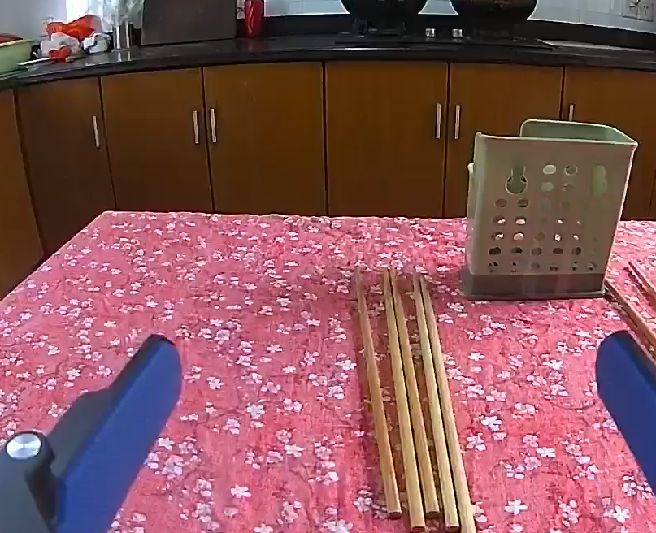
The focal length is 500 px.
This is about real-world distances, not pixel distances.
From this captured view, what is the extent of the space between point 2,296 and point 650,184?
2366 millimetres

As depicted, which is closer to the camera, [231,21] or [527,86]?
[527,86]

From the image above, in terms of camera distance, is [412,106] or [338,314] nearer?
[338,314]

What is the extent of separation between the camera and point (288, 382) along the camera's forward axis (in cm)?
33.4

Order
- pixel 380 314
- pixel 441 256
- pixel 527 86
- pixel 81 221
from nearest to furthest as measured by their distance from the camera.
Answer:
1. pixel 380 314
2. pixel 441 256
3. pixel 527 86
4. pixel 81 221

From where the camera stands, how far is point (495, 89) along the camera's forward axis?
4.633 ft

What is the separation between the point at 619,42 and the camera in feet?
5.806

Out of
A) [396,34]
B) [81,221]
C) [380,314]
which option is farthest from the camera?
[81,221]

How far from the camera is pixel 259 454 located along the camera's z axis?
0.277 metres

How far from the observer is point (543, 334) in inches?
14.21

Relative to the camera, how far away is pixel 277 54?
1.406 meters

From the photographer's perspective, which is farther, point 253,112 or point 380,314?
point 253,112

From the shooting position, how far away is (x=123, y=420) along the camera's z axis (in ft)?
0.292

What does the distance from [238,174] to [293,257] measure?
45.57 inches

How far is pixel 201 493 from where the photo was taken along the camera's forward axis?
0.820 ft

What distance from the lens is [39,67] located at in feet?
5.300

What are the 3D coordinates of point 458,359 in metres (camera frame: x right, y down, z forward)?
(0.092, 0.068, 0.347)

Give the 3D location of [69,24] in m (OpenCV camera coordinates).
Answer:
(-1.182, -1.004, 1.805)

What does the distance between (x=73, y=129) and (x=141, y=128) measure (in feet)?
0.921

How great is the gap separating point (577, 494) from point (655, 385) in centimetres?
19.3

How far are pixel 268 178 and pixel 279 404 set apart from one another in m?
1.337

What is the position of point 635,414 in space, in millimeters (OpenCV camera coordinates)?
(62, 33, 86)

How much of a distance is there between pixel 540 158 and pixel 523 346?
0.143 metres
